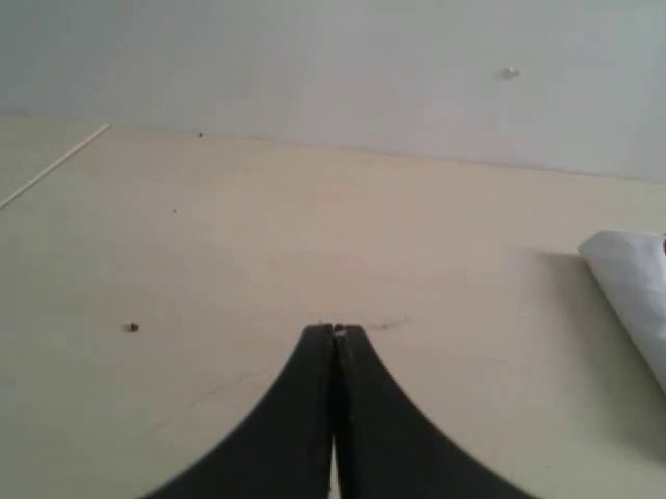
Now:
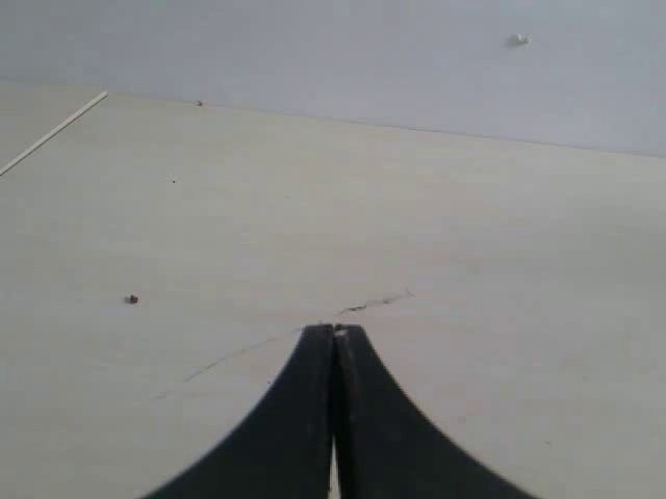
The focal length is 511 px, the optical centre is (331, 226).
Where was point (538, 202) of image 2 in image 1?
[532, 228]
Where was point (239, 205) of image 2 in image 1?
[238, 233]
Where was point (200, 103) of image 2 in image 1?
[200, 134]
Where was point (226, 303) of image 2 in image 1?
[225, 330]
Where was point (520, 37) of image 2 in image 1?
[512, 70]
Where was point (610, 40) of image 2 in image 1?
[597, 71]
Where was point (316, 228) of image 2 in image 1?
[314, 255]
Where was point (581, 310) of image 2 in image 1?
[577, 334]
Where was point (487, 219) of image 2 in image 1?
[483, 245]
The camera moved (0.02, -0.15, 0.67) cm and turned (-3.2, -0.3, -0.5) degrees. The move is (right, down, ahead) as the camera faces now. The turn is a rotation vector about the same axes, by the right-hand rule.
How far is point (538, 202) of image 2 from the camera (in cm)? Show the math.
Same point in image 1: (532, 228)
Lens distortion: small
Without the rotation = (532, 228) rotated by (3.2, 0.3, 0.5) degrees = (535, 201)
Shift in x = 535 - 538 = -3 px, too small to triangulate
Depth by eye ≈ 54.1 cm
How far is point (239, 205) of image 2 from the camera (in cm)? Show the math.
Same point in image 1: (238, 233)
Lens distortion: small
Without the rotation = (238, 233) rotated by (3.2, 0.3, 0.5) degrees = (241, 204)
Shift in x = 241 - 239 = 2 px, too small to triangulate
Depth by eye ≈ 48.9 cm
